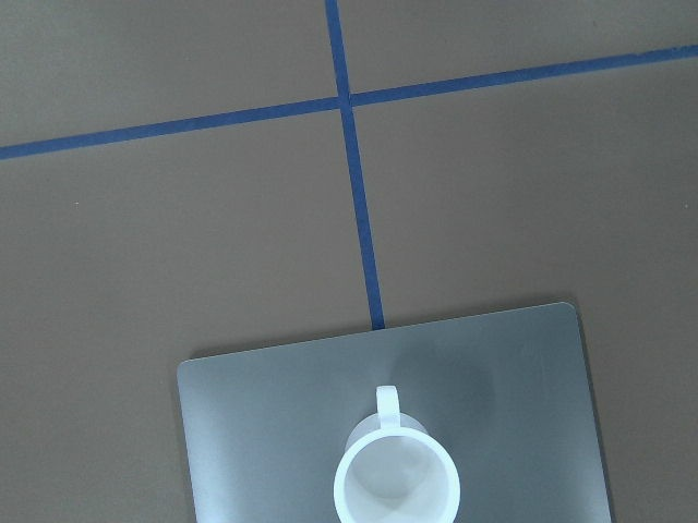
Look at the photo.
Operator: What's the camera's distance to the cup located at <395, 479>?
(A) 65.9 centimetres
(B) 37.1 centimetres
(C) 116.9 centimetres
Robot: (B)
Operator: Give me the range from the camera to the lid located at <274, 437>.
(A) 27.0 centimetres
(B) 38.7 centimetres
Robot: (B)
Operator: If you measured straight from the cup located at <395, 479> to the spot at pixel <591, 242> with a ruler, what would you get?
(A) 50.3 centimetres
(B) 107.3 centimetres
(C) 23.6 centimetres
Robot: (C)
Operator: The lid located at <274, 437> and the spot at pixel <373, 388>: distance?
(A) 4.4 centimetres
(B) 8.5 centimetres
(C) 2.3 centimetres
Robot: (B)
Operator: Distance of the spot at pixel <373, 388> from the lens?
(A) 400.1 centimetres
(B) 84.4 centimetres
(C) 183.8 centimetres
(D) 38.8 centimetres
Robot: (D)
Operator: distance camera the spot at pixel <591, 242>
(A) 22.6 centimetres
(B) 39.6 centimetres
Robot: (B)
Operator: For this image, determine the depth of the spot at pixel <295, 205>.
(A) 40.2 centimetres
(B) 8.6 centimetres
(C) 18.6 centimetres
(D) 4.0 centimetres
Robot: (A)
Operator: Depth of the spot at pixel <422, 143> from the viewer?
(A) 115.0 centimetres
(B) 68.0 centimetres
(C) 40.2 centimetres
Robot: (C)
